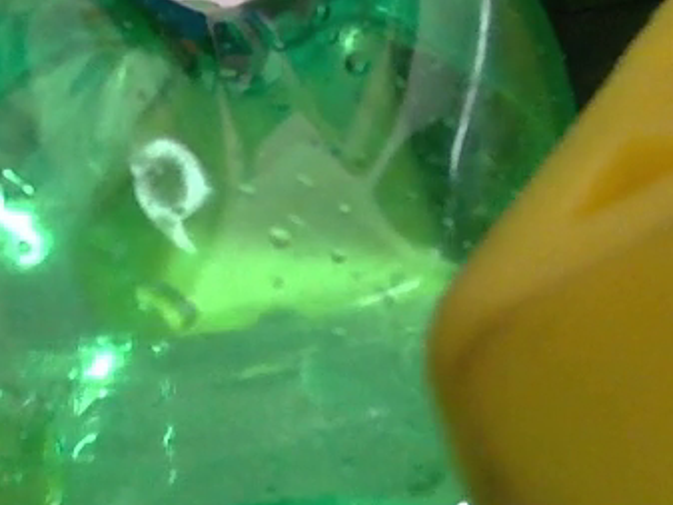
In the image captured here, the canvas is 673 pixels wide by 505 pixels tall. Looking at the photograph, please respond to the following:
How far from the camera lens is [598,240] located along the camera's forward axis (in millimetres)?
35

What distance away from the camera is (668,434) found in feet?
0.119

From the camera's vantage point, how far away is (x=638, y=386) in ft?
0.117

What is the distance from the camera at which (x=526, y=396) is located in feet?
0.122

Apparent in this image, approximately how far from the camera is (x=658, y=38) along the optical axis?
0.047m

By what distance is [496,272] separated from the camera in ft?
0.127

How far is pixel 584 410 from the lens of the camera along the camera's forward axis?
3.7 cm
